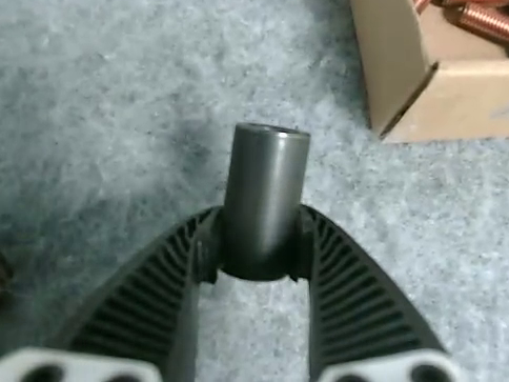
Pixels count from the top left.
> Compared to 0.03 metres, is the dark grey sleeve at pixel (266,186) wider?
No
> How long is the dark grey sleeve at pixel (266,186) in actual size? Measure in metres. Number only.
0.038
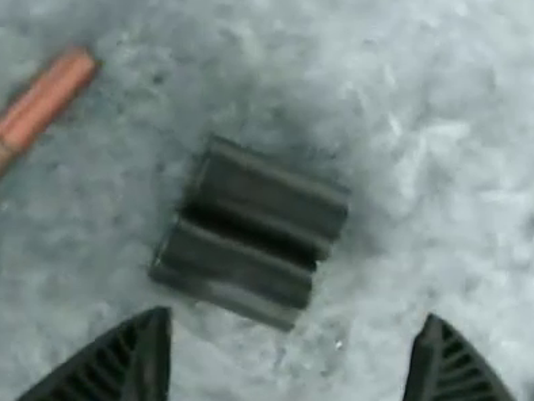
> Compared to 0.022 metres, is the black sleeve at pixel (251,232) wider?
Yes
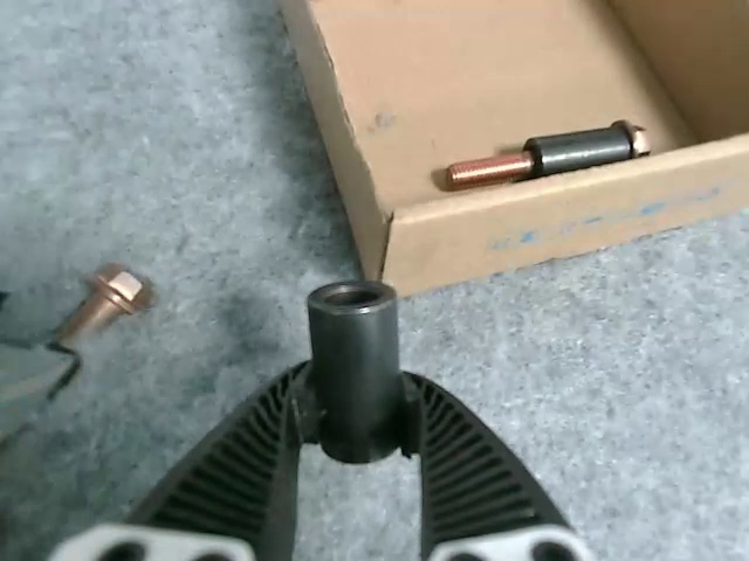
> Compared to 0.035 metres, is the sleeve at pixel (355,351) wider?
No
